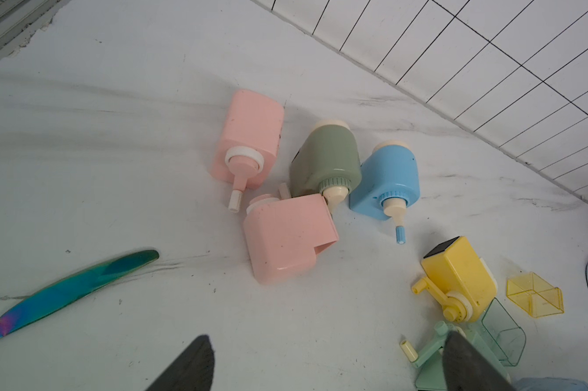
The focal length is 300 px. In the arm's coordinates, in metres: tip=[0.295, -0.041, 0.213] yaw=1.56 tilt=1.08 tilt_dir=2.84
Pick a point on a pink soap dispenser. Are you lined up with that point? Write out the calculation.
Pink soap dispenser: at (247, 146)
Going straight down, the gripper lands at: (205, 358)
Gap right in the image ≈ -0.005 m (as if seen from straight overhead; perspective puts the point's pixel right of the landing spot)
Gap up in the image ≈ 0.152 m
Image right, in the arm's axes = (cos(yaw), sin(yaw)) = (cos(1.56), sin(1.56)) = (0.011, 1.000)
Image up, in the arm's axes = (-sin(yaw), cos(yaw)) = (-1.000, 0.011)
Move = gap right × image right + gap up × image up = -0.005 × (0.011, 1.000) + 0.152 × (-1.000, 0.011) = (-0.152, -0.003) m
New position = tip + move = (0.295, -0.041) + (-0.152, -0.003) = (0.143, -0.044) m
Distance to move = √((-0.152)² + (-0.003)²) = 0.152 m
Lined up (within 0.02 m)? 0.152 ≥ 0.02, so no
